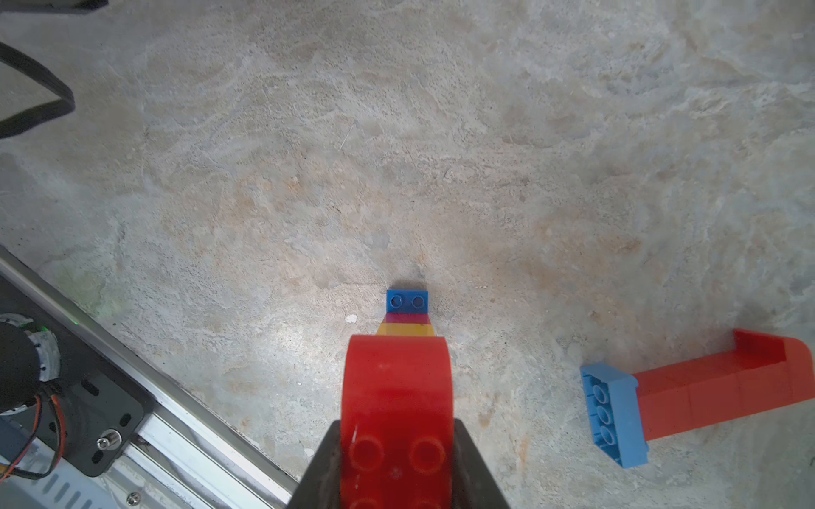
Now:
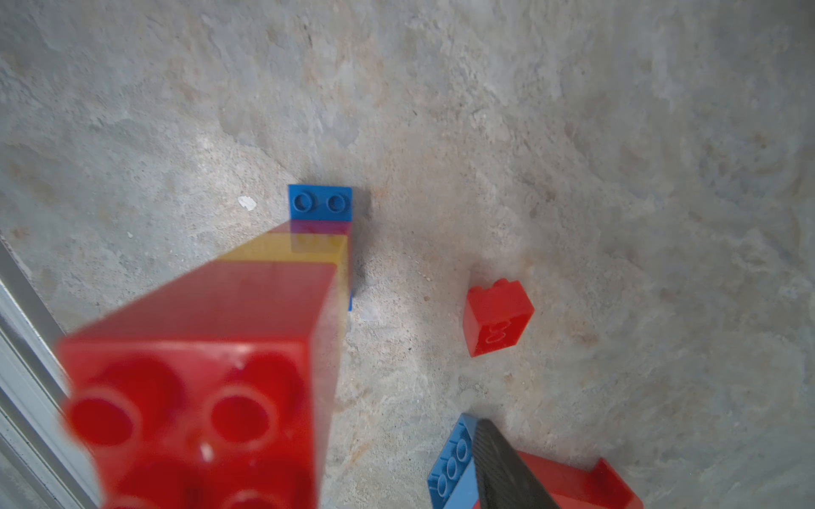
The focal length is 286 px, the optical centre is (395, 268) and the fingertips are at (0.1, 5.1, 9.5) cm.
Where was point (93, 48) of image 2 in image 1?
[244, 294]
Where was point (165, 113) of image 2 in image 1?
[288, 301]
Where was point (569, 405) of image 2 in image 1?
[662, 304]
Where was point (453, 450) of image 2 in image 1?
[594, 401]
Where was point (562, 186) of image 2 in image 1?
[528, 170]
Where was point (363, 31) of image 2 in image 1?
[361, 185]
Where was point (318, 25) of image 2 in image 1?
[339, 200]
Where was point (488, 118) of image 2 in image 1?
[455, 171]
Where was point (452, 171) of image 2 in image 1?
[454, 214]
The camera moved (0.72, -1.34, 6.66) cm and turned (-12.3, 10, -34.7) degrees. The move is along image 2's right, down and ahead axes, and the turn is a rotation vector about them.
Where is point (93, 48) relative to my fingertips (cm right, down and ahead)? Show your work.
Same point in image 1: (244, 294)
Lens distortion: small
With the camera's turn undone = (244, 294) rotated by (12.3, -10, 34.7) degrees = (202, 113)
Disparity in x = 202 - 93 = 109 px
Pixels from centre = 202 - 395 = -193 px
Depth = (focal length · move right - pixels from centre · move ahead) / disparity = (286 · 0.72 - (-193) · 6.66) / 109 = (205.92 - (-1285.38)) / 109 = 1491.3 / 109 = 13.7 cm
Right of the camera ≈ -14.4 cm
Down from the camera ≈ -9.8 cm
Offset = (right, down, depth) - fingertips = (-14.4, -9.8, 13.7) - (0.1, 5.1, 9.5) = (-14.5, -14.9, 4.2) cm
Between the fingers? no
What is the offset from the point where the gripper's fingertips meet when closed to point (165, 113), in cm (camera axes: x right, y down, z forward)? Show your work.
Same point in image 1: (288, 301)
Lens distortion: small
With the camera's turn undone = (288, 301) rotated by (12.3, -10, 34.7) degrees = (245, 153)
Disparity in x = 245 - 165 = 80 px
Pixels from centre = 245 - 395 = -150 px
Depth = (focal length · move right - pixels from centre · move ahead) / disparity = (286 · 0.72 - (-150) · 6.66) / 80 = (205.92 - (-999)) / 80 = 1204.92 / 80 = 15.1 cm
Right of the camera ≈ -12.2 cm
Down from the camera ≈ -7.7 cm
Offset = (right, down, depth) - fingertips = (-12.2, -7.7, 15.1) - (0.1, 5.1, 9.5) = (-12.3, -12.8, 5.6) cm
Between the fingers? no
